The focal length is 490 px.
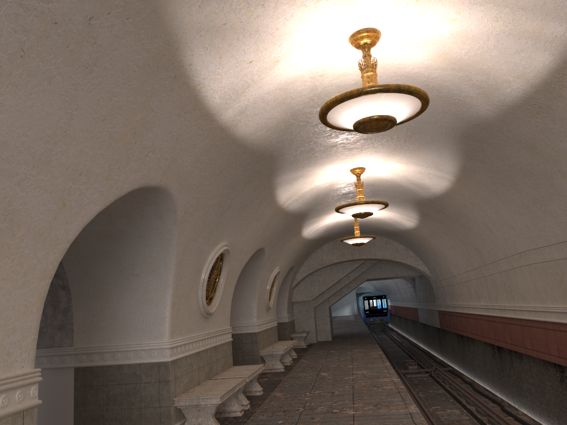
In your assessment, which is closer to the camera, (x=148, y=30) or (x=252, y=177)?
(x=148, y=30)

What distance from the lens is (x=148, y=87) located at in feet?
12.6

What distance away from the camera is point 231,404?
24.1ft

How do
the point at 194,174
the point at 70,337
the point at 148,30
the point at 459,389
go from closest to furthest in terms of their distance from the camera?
the point at 148,30
the point at 194,174
the point at 70,337
the point at 459,389

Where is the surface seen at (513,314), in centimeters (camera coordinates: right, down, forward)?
(466, 206, 996)

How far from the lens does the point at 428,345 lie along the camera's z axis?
22685mm

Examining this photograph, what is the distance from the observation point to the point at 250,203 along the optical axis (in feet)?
26.4

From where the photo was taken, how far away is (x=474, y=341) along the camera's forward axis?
1383 cm

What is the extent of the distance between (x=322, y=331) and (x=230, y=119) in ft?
54.5

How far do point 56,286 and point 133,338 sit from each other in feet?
4.09

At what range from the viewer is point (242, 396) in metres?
7.81

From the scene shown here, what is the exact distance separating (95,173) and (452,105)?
4278 mm

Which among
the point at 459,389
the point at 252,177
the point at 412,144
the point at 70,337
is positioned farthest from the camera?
the point at 459,389

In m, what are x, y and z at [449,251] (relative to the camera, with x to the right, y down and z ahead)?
(4.56, 1.07, 13.46)

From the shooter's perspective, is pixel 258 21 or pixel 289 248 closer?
pixel 258 21

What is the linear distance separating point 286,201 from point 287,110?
3.92 m

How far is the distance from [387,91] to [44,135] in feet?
8.62

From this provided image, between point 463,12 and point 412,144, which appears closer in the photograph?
point 463,12

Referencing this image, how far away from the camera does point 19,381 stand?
3407 millimetres

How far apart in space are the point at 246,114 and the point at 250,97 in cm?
31

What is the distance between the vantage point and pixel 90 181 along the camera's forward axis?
12.8 feet

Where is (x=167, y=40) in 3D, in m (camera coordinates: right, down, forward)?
(-0.85, -1.26, 3.58)

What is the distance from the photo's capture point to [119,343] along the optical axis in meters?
6.34
